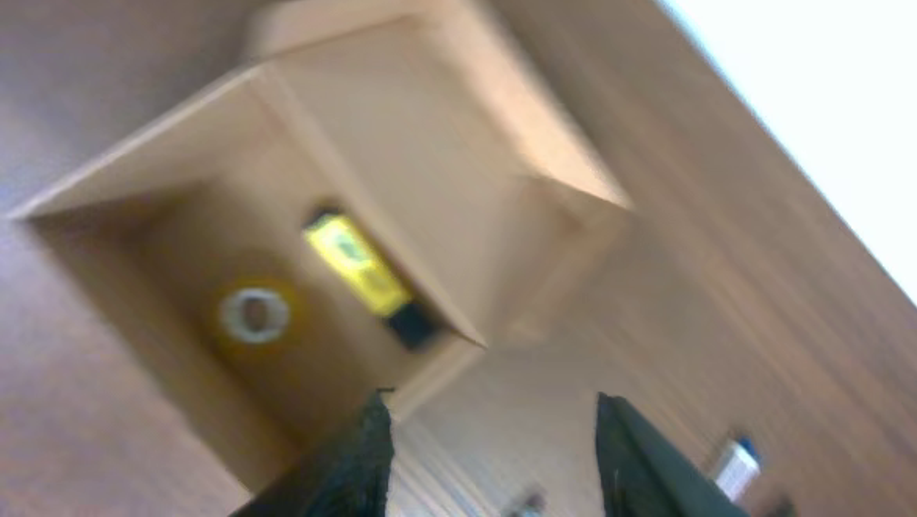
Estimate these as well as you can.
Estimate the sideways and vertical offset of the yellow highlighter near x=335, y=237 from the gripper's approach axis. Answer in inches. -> The gripper should go 4.4 in left and 3.0 in down.
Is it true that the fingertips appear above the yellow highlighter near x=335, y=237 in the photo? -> No.
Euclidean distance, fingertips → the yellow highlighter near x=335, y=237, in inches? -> I'd put it at 10.9 in.
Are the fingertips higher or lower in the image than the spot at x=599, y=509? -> In the image, the fingertips appear higher than the spot at x=599, y=509.
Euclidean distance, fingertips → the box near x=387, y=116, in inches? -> I'd put it at 9.5 in.
